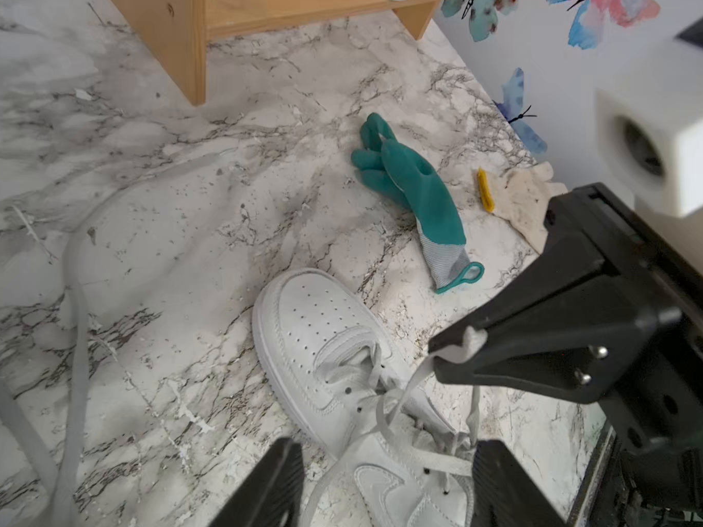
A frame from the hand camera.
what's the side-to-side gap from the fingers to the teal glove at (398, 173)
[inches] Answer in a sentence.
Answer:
Relative to the jaws, the side-to-side position of the teal glove at (398, 173) is 0.5 in to the right.
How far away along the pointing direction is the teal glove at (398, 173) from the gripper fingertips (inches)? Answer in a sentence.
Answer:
Along the gripper's pointing direction, the teal glove at (398, 173) lies ahead of the fingertips by 12.1 in.
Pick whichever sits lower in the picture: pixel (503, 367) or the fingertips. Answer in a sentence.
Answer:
In the picture, the fingertips appear lower than pixel (503, 367).
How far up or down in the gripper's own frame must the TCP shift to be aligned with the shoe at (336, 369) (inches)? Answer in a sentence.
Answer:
For the arm to point straight at the shoe at (336, 369), its up/down shift in the gripper frame is 3.0 in down.
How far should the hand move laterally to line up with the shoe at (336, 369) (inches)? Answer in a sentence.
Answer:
I need to move sideways to line up with the shoe at (336, 369), and the move is 1.3 in to the left.
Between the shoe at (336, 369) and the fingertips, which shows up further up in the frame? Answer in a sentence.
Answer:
The shoe at (336, 369) is further up in the frame.
